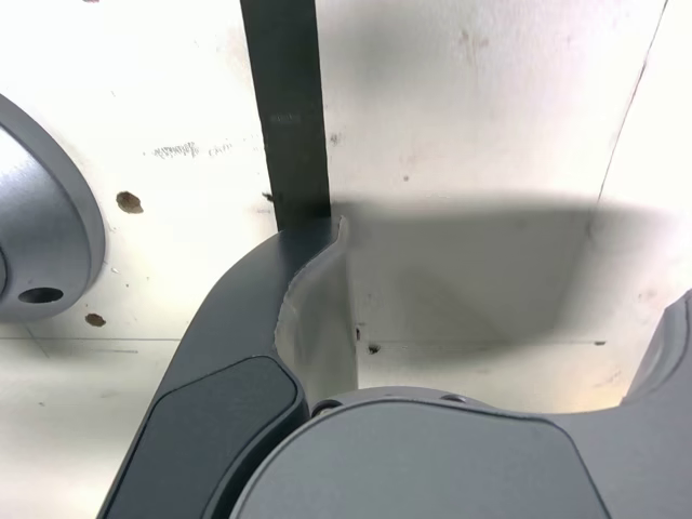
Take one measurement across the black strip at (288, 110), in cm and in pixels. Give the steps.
Actual size ≈ 2.0 cm
Edges: (260, 115), (322, 105)
Size in the image = sqrt((322 - 260)^2 + (115 - 105)^2) = 63 px
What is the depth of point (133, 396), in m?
0.225
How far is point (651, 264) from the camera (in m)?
0.160
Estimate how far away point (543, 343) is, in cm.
18.9
